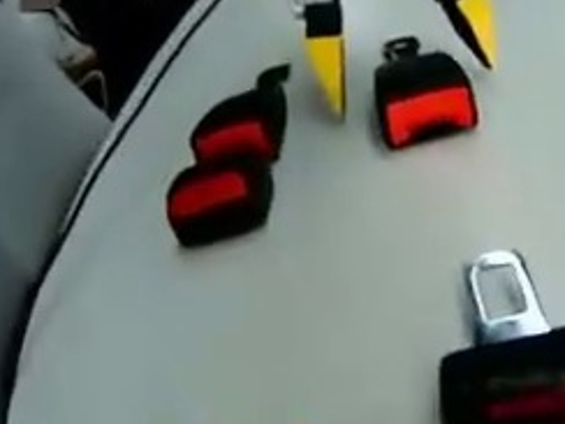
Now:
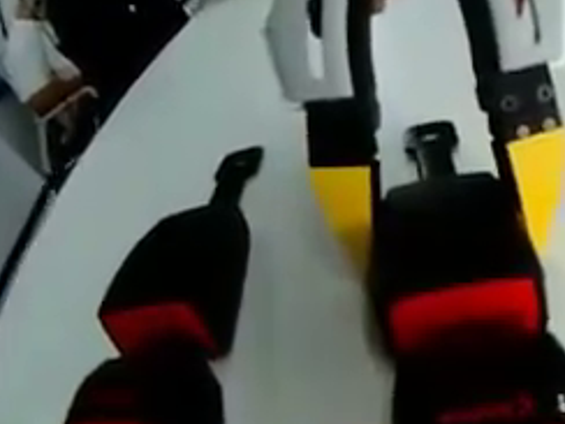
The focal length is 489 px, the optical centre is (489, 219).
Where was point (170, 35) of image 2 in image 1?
[184, 10]
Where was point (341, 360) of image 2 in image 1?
[351, 155]
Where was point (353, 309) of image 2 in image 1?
[359, 133]
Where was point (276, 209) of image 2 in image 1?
[304, 95]
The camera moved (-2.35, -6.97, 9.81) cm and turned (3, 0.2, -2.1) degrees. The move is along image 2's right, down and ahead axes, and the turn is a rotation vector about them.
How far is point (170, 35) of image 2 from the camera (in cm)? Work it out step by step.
Same point in image 1: (184, 10)
Lens distortion: too large to triangulate
Estimated depth ≈ 81.1 cm
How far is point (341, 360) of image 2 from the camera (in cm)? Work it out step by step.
Same point in image 1: (351, 155)
Lens distortion: too large to triangulate
Estimated depth ≈ 15.1 cm
